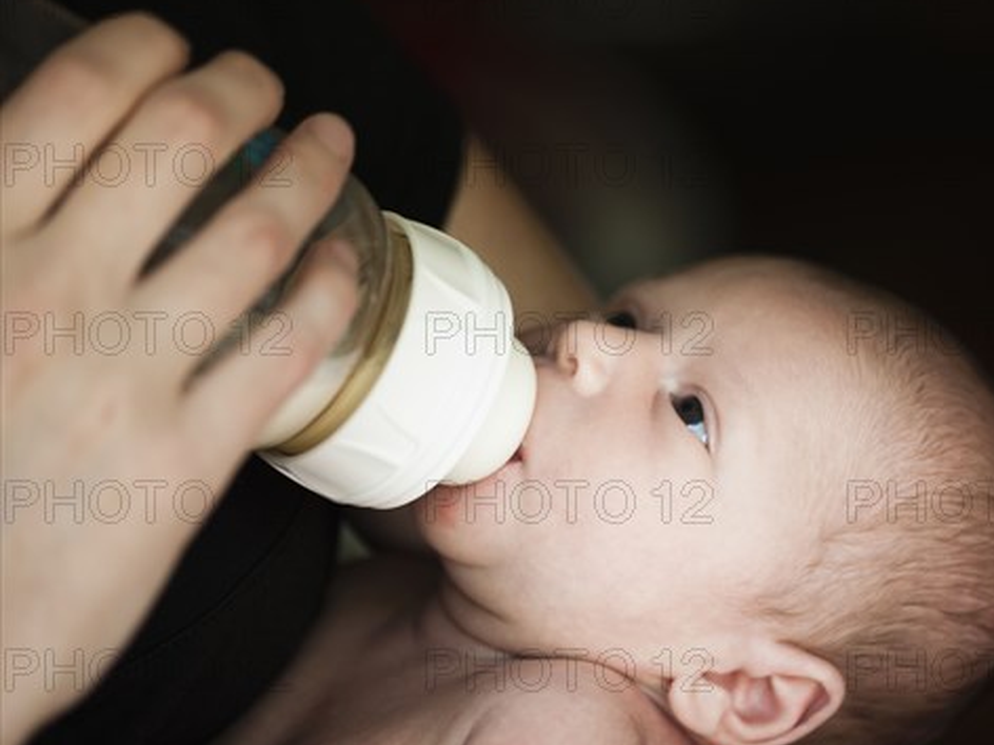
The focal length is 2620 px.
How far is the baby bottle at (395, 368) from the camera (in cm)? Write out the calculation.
Edges: (205, 183), (495, 473)
Physical size ≈ 8.5 cm
Size in the image = √((495 - 205)² + (473 - 183)²) = 410 px
Distance = focal length × physical size / size in the image = 2620 × 8.5 / 410 = 54.3 cm
